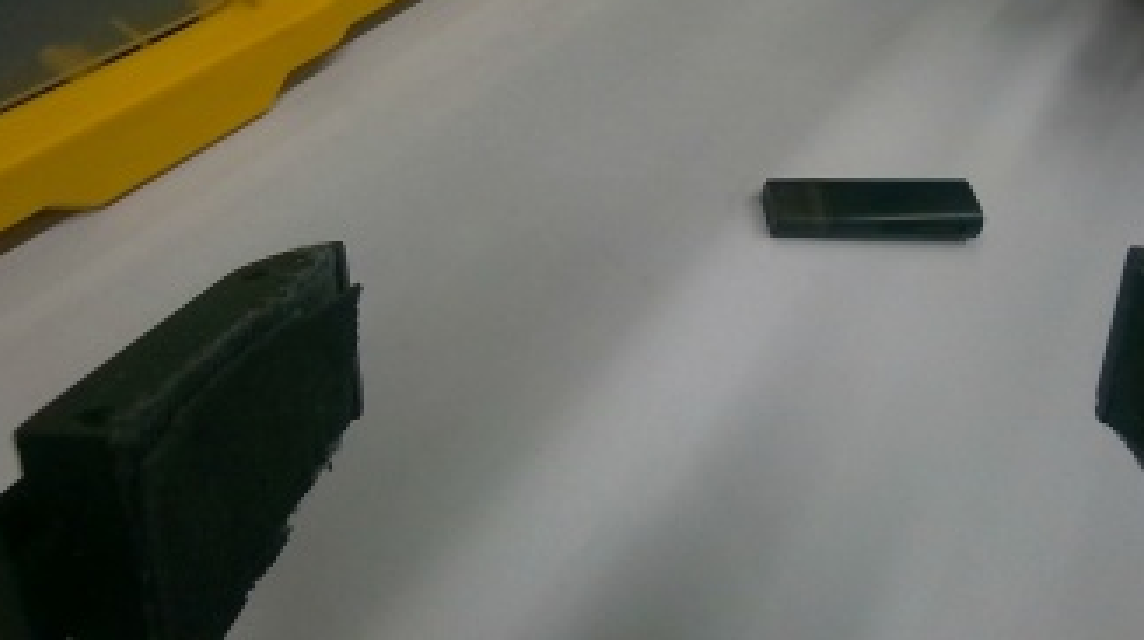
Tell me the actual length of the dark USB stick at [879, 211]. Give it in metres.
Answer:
About 0.061 m.
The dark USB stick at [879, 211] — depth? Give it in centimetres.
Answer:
About 21.0 cm.
